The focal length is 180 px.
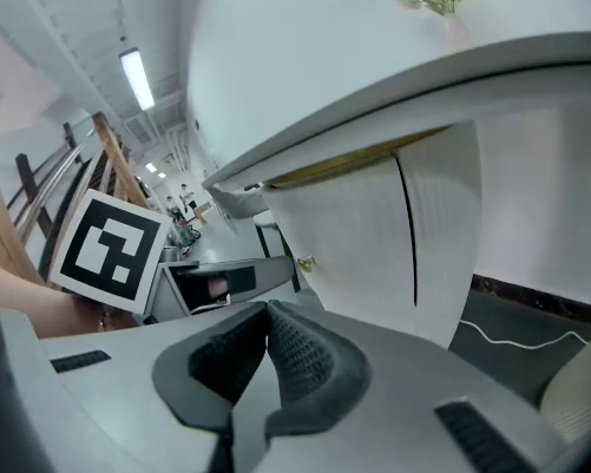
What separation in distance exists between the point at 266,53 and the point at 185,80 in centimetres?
202.8

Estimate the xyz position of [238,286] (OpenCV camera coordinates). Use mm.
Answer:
(-48, 45, 151)

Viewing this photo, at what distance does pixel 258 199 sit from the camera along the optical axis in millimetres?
839

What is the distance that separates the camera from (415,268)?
0.223 m

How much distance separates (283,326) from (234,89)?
154.8 centimetres

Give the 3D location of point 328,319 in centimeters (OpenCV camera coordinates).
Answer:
(1.8, 4.3, 9.3)

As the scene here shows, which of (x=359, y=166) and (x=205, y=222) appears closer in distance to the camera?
(x=359, y=166)

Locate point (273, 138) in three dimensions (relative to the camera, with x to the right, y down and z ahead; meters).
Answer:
(-0.013, -0.060, 0.099)

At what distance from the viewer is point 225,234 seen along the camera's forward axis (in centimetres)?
277.0

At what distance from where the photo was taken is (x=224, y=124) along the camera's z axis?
1539mm

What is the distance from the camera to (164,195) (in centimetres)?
334.0

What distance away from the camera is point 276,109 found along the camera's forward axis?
2.885 feet

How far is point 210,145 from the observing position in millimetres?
2388

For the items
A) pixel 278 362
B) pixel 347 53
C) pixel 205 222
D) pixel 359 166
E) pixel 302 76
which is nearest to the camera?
pixel 278 362

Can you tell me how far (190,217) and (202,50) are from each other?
3.372 m

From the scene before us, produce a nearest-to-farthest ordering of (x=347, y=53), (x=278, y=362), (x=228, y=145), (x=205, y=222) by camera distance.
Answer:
(x=278, y=362), (x=347, y=53), (x=228, y=145), (x=205, y=222)

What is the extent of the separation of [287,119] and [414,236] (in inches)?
37.79

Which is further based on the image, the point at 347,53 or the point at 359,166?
the point at 347,53

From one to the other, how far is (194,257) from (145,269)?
108.09 inches

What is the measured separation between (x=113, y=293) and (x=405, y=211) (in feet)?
0.850

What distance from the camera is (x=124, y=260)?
3.22 inches

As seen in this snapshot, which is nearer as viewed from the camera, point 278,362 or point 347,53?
point 278,362

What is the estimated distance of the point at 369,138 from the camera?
93mm
